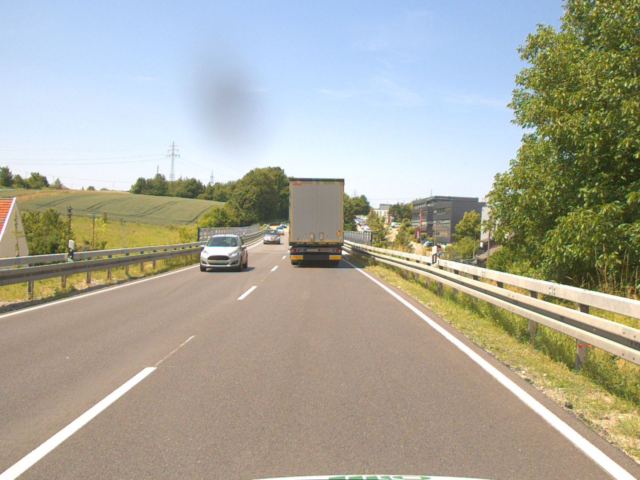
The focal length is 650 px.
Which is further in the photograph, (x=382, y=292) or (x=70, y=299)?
(x=382, y=292)

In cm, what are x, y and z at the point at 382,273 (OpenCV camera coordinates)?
(241, 123, 2486)

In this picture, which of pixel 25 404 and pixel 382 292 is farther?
pixel 382 292

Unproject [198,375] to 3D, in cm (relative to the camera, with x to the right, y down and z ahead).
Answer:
(-132, 141, 709)

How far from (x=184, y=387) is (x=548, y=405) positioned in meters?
3.50

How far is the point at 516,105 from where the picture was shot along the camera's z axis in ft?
80.2

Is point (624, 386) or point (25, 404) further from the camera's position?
point (624, 386)

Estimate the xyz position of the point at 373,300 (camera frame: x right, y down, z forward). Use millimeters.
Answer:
(1277, 1384, 15457)

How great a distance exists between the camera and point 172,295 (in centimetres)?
1646

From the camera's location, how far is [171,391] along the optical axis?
20.7 ft

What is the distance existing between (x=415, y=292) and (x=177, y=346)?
9.91m

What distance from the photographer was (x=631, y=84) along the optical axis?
1555cm

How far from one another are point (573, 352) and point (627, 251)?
32.1ft

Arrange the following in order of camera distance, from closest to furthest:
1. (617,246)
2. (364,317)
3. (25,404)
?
(25,404) < (364,317) < (617,246)

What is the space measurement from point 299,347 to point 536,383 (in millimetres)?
3304

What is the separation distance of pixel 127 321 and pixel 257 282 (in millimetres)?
9791

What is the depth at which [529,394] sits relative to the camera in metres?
6.22

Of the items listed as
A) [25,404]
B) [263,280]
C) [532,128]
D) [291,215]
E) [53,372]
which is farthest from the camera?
[291,215]

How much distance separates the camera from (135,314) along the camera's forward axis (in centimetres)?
1250

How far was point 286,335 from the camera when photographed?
10.0 meters

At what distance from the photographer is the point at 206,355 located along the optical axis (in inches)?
330

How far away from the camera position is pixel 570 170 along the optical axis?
21.1 m

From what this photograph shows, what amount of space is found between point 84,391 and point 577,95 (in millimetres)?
15684
